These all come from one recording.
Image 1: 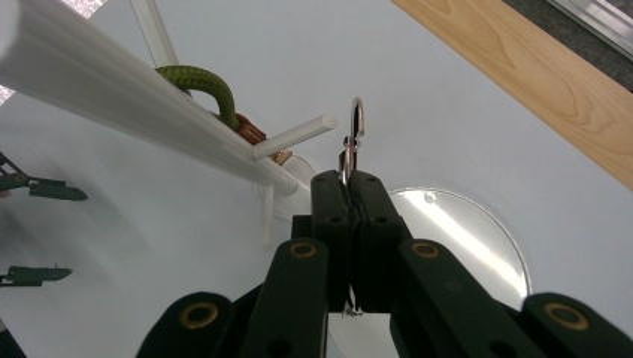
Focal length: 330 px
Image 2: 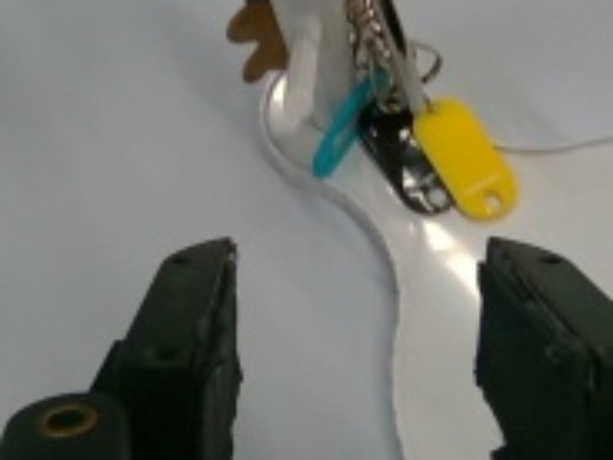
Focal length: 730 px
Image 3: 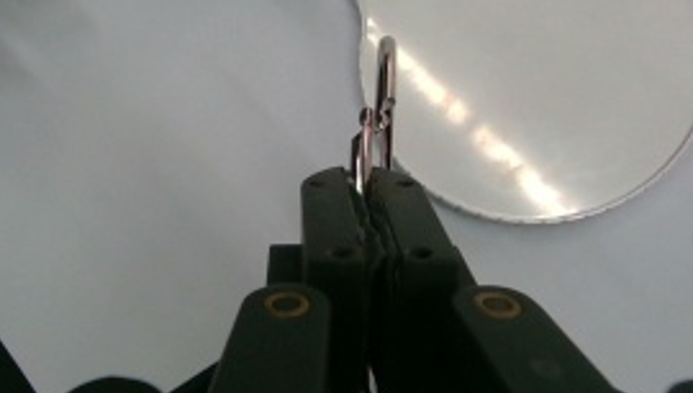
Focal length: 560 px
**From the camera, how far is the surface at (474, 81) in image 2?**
27.9 centimetres

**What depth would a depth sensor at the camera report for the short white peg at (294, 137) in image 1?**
14.7 centimetres

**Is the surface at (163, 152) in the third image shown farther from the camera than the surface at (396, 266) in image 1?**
yep

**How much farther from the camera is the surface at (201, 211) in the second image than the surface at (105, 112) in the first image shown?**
20.4 centimetres

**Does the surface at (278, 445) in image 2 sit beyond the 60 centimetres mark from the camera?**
nope

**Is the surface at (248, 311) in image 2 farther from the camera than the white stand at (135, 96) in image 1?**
yep

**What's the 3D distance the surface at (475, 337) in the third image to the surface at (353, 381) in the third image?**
2.4 centimetres

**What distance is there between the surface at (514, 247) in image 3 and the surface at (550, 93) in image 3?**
7.9 centimetres

